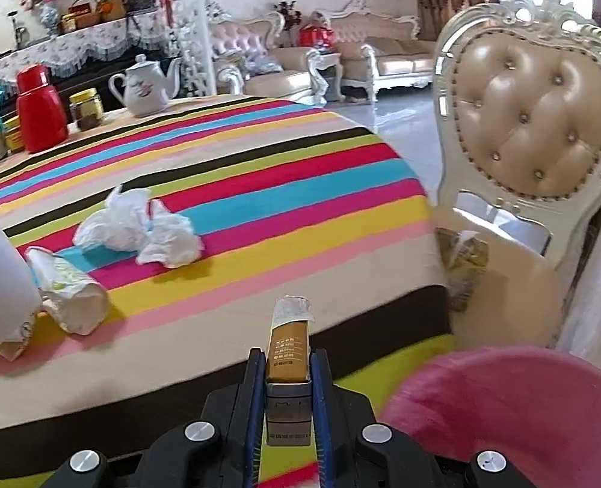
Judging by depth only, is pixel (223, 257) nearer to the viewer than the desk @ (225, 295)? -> No.
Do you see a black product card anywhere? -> No.
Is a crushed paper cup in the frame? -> Yes.
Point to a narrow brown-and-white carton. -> (290, 356)
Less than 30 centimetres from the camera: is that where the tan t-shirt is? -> I'd need a view that shows the tan t-shirt, and this one doesn't.
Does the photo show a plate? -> No.
